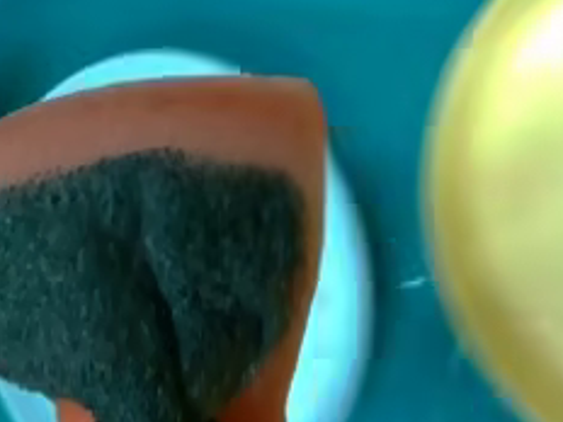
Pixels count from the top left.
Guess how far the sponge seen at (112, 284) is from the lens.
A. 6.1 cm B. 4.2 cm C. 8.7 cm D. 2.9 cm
C.
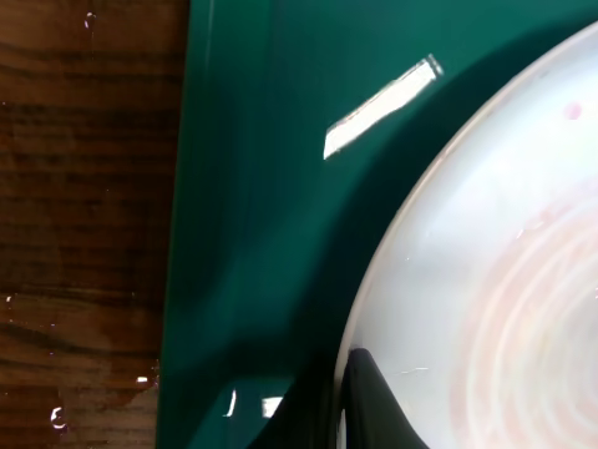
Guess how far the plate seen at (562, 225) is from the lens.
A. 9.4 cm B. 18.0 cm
A.
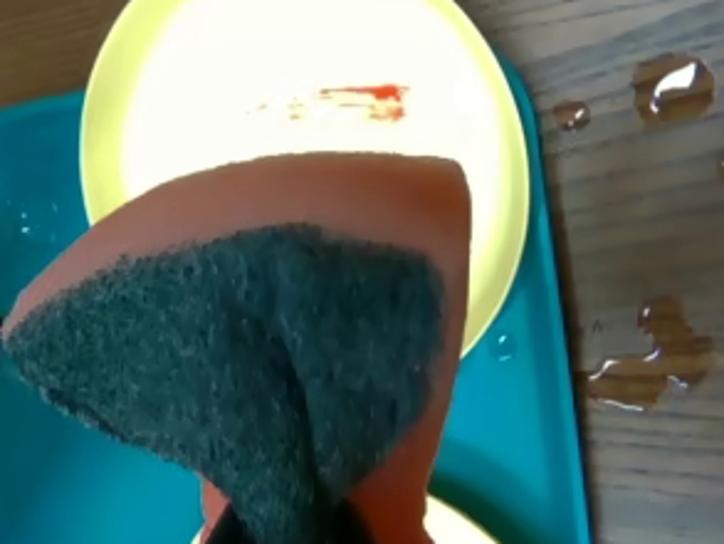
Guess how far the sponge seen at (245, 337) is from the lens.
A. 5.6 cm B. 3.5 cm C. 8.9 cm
C.
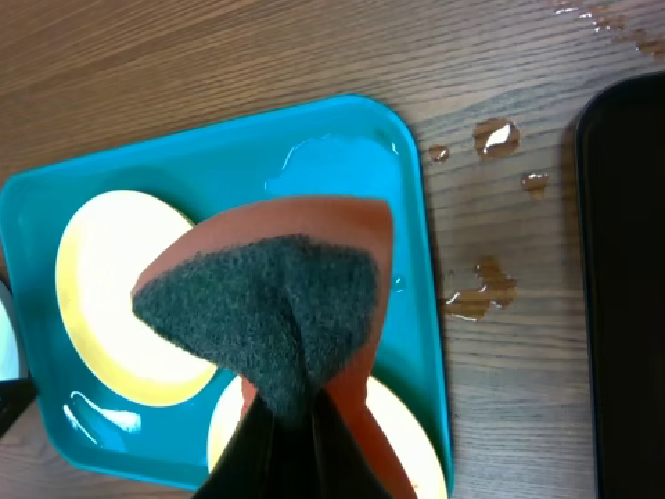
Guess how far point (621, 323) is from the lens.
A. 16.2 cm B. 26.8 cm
B.
